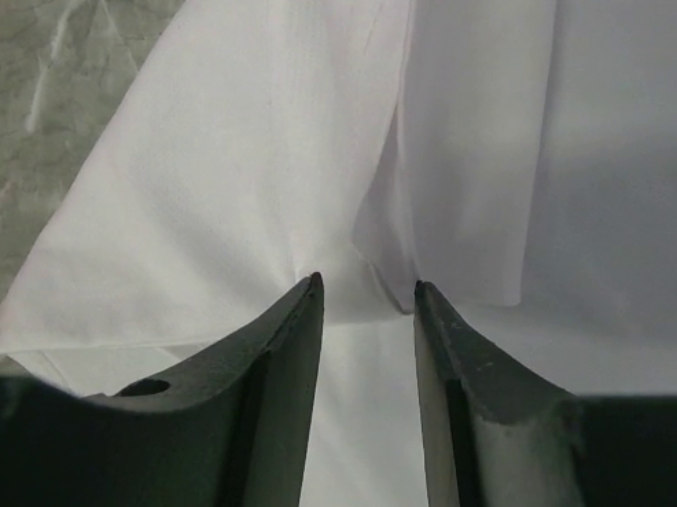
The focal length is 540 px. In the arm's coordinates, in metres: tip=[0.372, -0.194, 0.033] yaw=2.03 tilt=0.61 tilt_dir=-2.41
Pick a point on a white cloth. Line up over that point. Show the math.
White cloth: at (256, 162)
Going straight down, the gripper lands at: (373, 281)
Error right in the picture ~ -0.036 m
Error up in the picture ~ 0.032 m
Picture right, in the arm's axes = (cos(yaw), sin(yaw)) = (cos(2.03), sin(2.03)) = (-0.443, 0.896)
Picture up, in the arm's axes = (-sin(yaw), cos(yaw)) = (-0.896, -0.443)
Move = error right * picture right + error up * picture up = -0.036 * (-0.443, 0.896) + 0.032 * (-0.896, -0.443) = (-0.013, -0.046) m
Goal = tip + move = (0.372, -0.194) + (-0.013, -0.046) = (0.359, -0.240) m
Length of the move = sqrt((-0.013)**2 + (-0.046)**2) = 0.048 m
Lined up to begin with (within 0.02 m)? 0.048 >= 0.02, so no
